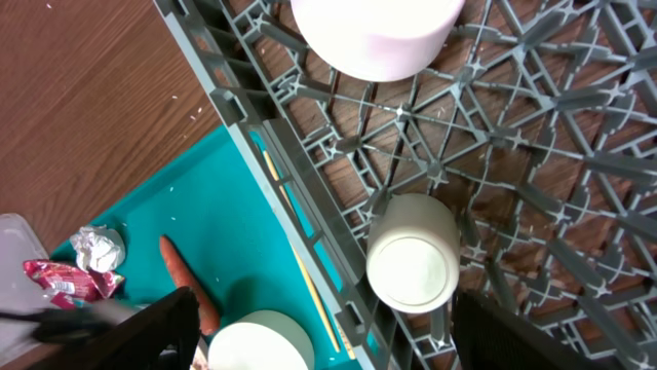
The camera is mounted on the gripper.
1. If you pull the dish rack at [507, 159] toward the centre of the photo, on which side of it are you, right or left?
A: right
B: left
B: left
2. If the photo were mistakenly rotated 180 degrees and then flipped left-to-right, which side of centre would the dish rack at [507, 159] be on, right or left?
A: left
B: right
B: right
